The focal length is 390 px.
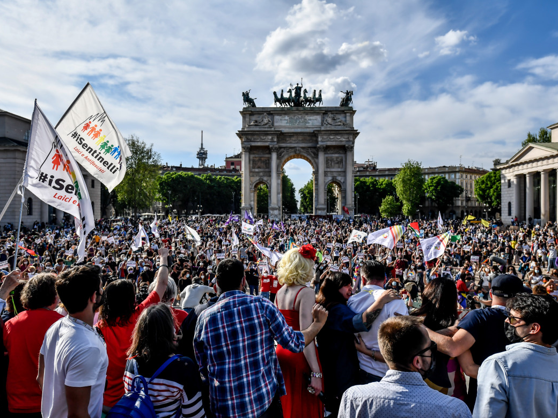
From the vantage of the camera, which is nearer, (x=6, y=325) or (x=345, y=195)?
(x=6, y=325)

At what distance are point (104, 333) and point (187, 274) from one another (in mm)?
7474

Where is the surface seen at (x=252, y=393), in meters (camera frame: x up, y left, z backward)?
(-1.35, 0.19, -2.88)

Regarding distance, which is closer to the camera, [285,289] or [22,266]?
[285,289]

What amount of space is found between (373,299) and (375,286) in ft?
0.90

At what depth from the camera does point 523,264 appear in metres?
17.4

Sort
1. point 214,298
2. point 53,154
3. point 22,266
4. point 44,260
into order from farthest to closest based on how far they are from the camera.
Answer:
point 44,260 > point 22,266 > point 53,154 > point 214,298

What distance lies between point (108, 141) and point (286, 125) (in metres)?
47.4

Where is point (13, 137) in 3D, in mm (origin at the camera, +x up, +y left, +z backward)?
(7566, 28020, -41770)

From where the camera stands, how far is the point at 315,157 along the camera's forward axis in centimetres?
5309

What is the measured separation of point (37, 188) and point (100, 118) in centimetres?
165

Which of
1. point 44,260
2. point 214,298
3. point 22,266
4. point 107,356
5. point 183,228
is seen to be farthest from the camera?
point 183,228

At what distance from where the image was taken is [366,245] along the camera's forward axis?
1935 cm

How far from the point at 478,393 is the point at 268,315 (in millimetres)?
1446

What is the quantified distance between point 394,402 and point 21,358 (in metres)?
2.94

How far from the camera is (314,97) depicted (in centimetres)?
5412

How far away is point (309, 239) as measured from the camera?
23001mm

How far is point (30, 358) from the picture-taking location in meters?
3.17

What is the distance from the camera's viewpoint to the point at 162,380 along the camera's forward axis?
256 cm

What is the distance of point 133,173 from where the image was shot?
159 feet

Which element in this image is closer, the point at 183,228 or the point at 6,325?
the point at 6,325

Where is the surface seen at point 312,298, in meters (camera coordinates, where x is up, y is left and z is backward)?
(-0.79, -0.30, -3.46)

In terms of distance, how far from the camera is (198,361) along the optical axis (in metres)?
2.99
